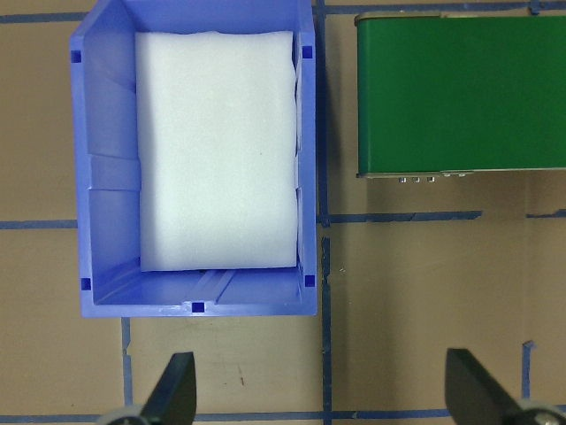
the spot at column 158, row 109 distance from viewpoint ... 44 centimetres
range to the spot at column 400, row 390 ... 49 centimetres
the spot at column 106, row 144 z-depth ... 38 centimetres
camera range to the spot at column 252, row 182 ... 44 centimetres
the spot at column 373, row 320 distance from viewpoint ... 49 centimetres
